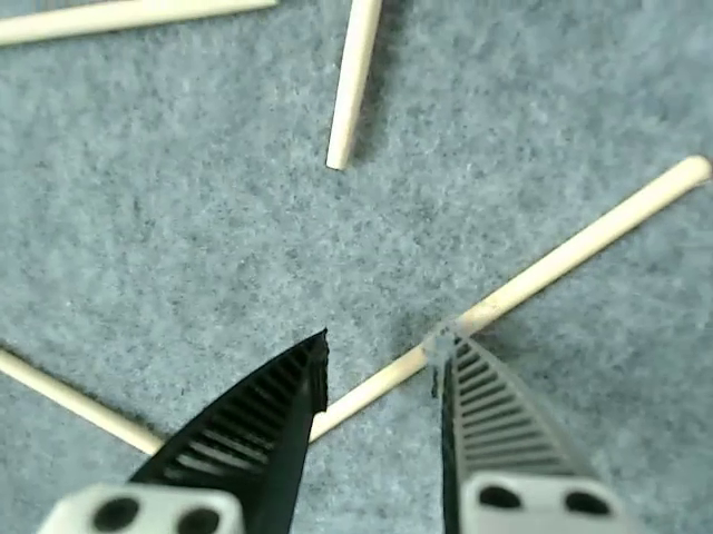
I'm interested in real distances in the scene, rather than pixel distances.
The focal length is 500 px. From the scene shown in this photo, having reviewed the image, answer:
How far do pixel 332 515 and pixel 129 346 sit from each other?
0.084 m

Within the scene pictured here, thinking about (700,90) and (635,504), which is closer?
(700,90)

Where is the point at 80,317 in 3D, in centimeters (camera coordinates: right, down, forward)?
(-8.8, 1.6, 16.1)

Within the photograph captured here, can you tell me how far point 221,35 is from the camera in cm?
11.6

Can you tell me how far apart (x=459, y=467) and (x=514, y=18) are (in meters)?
0.084

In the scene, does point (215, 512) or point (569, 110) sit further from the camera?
point (569, 110)

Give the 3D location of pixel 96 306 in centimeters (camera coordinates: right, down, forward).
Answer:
(-8.1, 1.3, 15.7)

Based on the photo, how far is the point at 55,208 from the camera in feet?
0.485

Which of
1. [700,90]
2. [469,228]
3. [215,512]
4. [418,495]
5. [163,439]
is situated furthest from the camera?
[163,439]

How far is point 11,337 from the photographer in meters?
0.174

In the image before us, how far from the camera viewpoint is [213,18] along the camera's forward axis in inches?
4.52

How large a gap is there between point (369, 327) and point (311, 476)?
0.059 m

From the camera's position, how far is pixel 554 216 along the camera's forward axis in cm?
11.0

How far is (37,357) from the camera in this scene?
0.174 metres

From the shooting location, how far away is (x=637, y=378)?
0.388ft

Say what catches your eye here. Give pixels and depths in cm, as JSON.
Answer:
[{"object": "grey carpet", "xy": [167, 223], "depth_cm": 13.9}]

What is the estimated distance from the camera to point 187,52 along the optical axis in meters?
0.119

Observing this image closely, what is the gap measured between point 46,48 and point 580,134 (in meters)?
0.132
